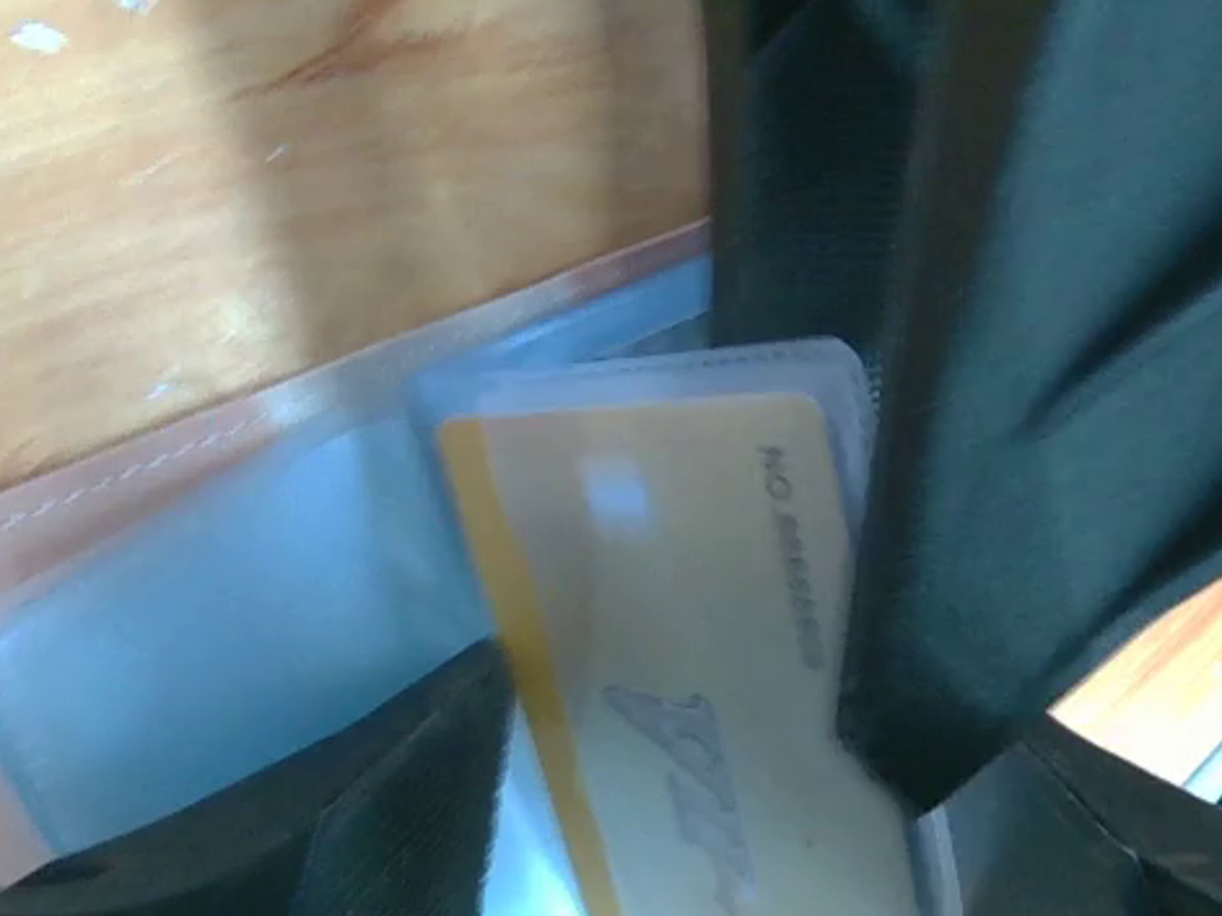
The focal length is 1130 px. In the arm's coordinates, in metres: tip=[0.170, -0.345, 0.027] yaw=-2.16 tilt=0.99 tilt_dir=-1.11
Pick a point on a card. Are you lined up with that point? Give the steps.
Card: pixel (657, 535)
Where the gripper would land if it went straight down: (621, 644)
Offset right in the picture ≈ -0.022 m (measured parallel to the ground, though from here the point appears right of the landing spot)
Offset up in the picture ≈ 0.019 m
Picture right, in the arm's axes = (cos(yaw), sin(yaw)) = (cos(-2.16), sin(-2.16)) = (-0.556, -0.831)
Picture up, in the arm's axes = (-sin(yaw), cos(yaw)) = (0.831, -0.556)
Move = offset right × picture right + offset up × picture up = -0.022 × (-0.556, -0.831) + 0.019 × (0.831, -0.556) = (0.028, 0.008) m
Target = tip + move = (0.170, -0.345) + (0.028, 0.008) = (0.198, -0.337) m
Distance to move = √(0.028² + 0.008²) = 0.029 m
Lined up (within 0.02 m)? 0.029 ≥ 0.02, so no
